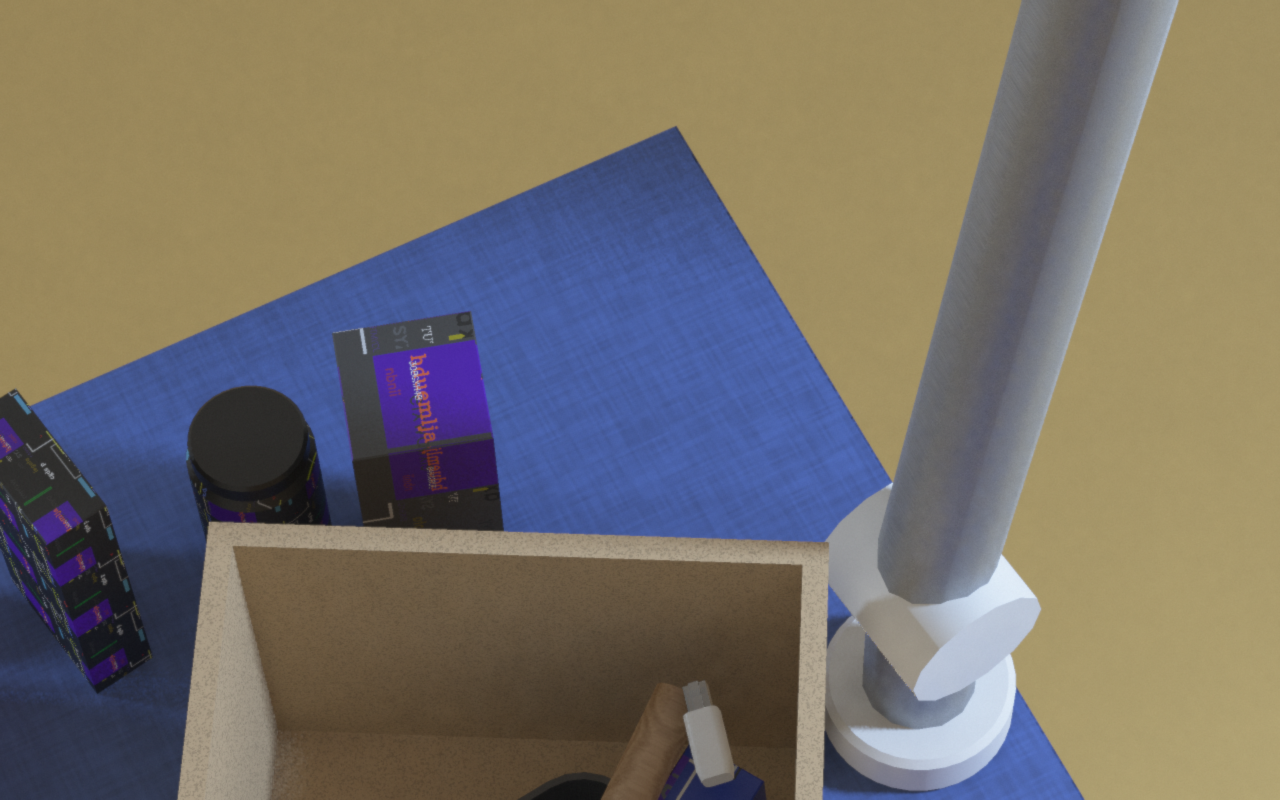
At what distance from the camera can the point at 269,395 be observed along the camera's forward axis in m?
2.025

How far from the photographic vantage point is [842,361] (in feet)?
10.325

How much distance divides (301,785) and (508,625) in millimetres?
182

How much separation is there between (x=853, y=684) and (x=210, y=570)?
366 mm

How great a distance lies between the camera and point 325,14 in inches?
130.82

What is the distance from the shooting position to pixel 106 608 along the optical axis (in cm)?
201.3

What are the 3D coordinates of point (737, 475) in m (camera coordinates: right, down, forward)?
(0.054, 0.042, 2.135)

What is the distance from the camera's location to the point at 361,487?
1.947 metres

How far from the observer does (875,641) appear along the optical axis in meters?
1.927

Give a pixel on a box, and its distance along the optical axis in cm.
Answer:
(65, 550), 194.0 cm

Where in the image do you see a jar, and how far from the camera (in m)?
(255, 461), 2.006 m

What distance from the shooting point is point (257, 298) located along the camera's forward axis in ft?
10.457

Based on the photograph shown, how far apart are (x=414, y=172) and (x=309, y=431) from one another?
1.226m

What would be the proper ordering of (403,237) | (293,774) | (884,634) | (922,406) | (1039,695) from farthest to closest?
(403,237) → (1039,695) → (293,774) → (884,634) → (922,406)

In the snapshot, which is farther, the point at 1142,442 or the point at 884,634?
the point at 1142,442

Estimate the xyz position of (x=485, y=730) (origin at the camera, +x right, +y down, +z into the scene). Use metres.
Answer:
(-0.082, 0.175, 2.051)

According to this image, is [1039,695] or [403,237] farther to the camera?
[403,237]

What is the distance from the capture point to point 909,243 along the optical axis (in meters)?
3.200

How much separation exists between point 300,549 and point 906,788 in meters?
0.369
